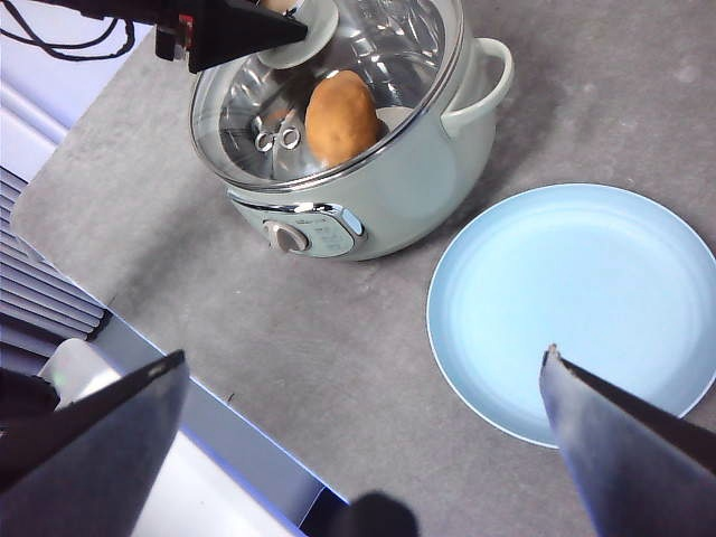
### Suppose a toy car drives from the light-blue plate located at (590,269) straight to the photo's left side. Does it have to cross the middle of the photo? Answer in JSON.
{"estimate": "yes"}

### Would rotating the camera to the right push the light-blue plate located at (590,269) further from the centre of view? Answer in JSON.
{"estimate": "no"}

